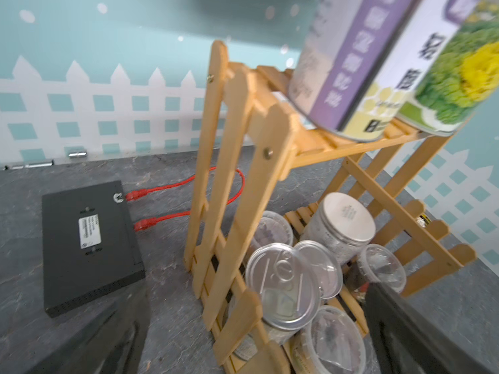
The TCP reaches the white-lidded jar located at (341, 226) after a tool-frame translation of 4.8in to the right, 4.6in down and 7.2in forward.
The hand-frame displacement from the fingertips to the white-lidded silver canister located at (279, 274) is 1.0in to the right, 3.8in down and 3.5in forward.
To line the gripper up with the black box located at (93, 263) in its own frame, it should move 7.9in to the left and 5.3in down.
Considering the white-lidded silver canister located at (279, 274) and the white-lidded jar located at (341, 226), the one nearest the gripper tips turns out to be the white-lidded silver canister.
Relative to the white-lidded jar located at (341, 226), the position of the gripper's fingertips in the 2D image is lower.
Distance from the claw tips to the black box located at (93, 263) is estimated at 10.9in.
